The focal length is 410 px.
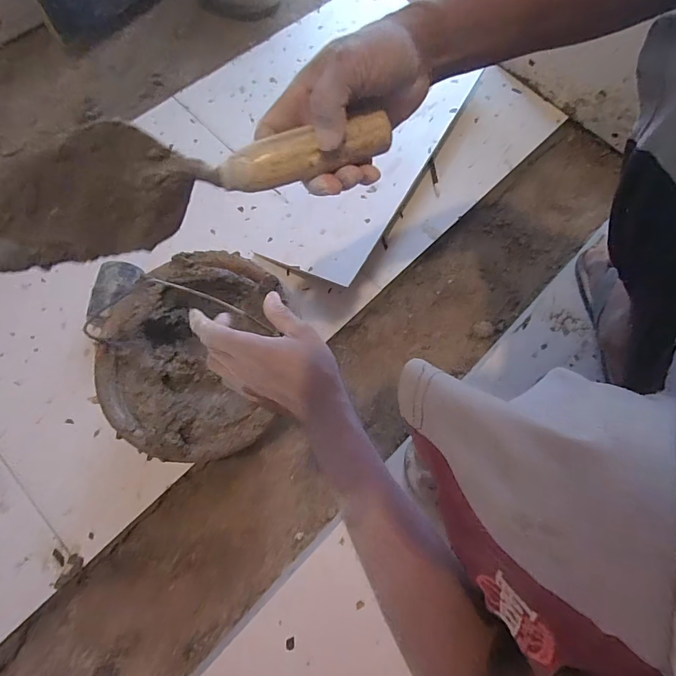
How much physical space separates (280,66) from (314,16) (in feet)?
0.588

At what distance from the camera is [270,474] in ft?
2.181

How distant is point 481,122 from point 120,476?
0.939 metres

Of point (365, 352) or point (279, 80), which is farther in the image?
point (279, 80)

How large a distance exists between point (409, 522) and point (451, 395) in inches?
6.86

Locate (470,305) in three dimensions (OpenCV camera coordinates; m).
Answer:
(0.253, -0.066, 0.765)

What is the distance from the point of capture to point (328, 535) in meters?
0.577

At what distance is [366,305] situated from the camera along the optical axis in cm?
73.2

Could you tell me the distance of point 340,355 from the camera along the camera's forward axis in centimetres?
71.9

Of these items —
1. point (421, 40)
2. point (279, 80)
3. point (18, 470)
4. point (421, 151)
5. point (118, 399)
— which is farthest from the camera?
point (279, 80)

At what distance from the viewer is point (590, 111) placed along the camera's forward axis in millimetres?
814

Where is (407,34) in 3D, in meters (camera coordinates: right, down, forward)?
(0.047, -0.203, 0.258)

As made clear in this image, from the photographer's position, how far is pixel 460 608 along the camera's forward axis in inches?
12.10

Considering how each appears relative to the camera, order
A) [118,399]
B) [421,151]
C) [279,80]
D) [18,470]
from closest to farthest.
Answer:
[118,399] → [18,470] → [421,151] → [279,80]

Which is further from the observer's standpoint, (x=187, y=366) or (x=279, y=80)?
(x=279, y=80)

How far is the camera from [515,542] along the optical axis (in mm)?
177

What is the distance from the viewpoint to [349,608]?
54.7cm

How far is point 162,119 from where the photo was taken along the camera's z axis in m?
0.819

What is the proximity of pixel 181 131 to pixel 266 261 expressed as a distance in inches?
14.23

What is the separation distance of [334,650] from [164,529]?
292 mm

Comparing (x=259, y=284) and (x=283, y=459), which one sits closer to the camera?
(x=259, y=284)

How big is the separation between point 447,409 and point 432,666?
218 millimetres

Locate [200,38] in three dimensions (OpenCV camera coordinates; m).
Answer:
(-0.326, -0.720, 0.940)
